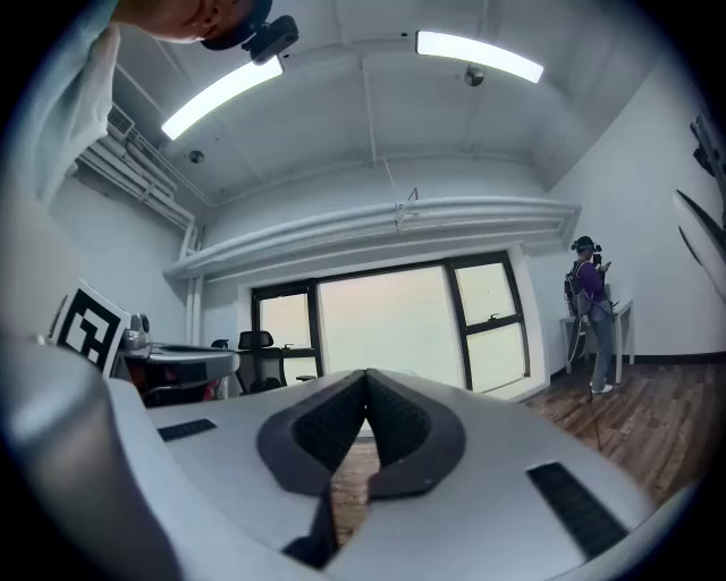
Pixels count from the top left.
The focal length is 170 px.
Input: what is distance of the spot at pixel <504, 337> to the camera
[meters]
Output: Roughly 1.766 meters
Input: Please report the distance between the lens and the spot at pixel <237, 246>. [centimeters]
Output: Roughly 145.7 centimeters
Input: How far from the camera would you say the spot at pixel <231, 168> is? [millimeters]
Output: Roughly 1739 millimeters
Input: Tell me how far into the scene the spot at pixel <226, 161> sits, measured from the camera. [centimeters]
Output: Roughly 161.2 centimeters
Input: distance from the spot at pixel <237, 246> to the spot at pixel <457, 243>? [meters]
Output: Roughly 2.344 meters
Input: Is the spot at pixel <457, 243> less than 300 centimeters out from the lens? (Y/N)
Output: Y
